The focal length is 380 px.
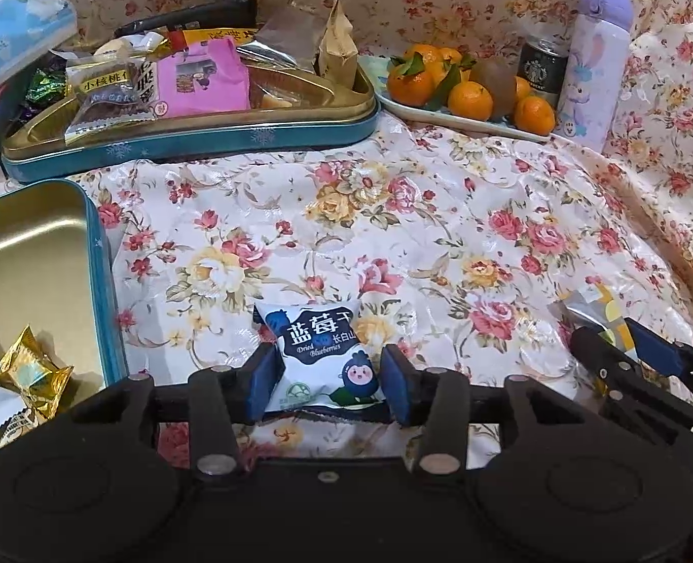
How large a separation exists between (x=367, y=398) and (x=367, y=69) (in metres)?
0.33

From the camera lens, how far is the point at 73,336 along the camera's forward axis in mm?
150

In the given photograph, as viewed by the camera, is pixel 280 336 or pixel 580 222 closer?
pixel 280 336

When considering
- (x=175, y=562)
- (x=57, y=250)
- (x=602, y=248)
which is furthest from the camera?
(x=602, y=248)

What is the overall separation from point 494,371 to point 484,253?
77mm

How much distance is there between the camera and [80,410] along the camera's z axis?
6.7 cm

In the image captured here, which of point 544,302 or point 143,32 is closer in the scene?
point 544,302

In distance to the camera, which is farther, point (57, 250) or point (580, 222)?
point (580, 222)

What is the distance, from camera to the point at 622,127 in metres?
0.31

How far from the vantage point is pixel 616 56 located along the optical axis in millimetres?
249

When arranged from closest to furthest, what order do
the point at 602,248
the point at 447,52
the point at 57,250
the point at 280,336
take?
the point at 280,336 → the point at 57,250 → the point at 602,248 → the point at 447,52

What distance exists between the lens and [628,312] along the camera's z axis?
0.697 feet

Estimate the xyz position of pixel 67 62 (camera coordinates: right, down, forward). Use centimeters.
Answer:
(-21.4, -16.7, 19.4)

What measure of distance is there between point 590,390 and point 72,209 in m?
0.31

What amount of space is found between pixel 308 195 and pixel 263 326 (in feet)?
0.29

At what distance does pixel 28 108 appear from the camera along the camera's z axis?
0.19 meters

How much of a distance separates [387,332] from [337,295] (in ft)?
0.10

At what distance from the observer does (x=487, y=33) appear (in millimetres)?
331

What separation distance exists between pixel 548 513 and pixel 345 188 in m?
0.21

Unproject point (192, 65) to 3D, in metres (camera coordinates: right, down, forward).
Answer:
(-0.108, -0.152, 0.219)

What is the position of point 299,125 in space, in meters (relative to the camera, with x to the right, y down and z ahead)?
(-0.031, -0.103, 0.233)

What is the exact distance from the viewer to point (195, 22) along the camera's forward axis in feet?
0.89

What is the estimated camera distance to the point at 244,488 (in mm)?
55
